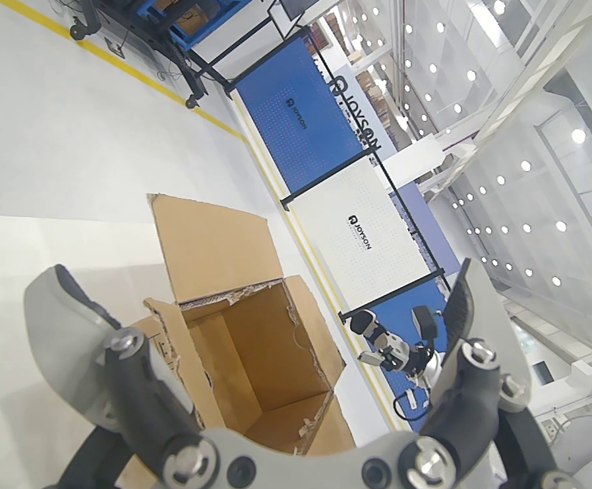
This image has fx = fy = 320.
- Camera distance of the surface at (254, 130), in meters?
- 3.520 meters.
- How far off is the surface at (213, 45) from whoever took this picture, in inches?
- 120.3 inches.
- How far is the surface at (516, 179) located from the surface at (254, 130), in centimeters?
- 545.2 centimeters.
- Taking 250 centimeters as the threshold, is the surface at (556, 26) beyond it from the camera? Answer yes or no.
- Yes.
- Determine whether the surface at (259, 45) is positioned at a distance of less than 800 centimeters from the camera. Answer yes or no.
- Yes.
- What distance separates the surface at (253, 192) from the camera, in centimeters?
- 290.7 centimeters.
